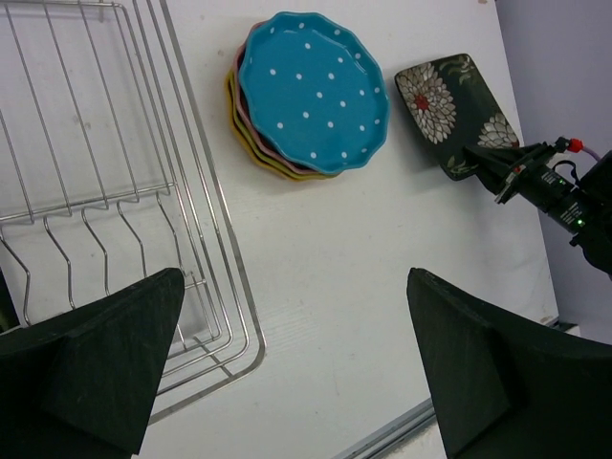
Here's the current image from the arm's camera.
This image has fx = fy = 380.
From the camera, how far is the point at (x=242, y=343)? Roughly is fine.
17 inches.
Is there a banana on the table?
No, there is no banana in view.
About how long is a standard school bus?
A full-size school bus is usually around 11 to 12 meters long.
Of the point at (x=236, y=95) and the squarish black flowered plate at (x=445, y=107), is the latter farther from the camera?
Yes.
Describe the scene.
A white surface holds a metal wire rack on the left and a stack of colorful plates with a blue polka-dot one on top. On the right, a black robot gripper is at a dark, squarish plate decorated with flowers. Two dark gripper fingers extend into view from the bottom of the photo.
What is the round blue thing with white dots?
A plate
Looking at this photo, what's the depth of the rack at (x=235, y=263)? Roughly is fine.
It's 17 inches away.
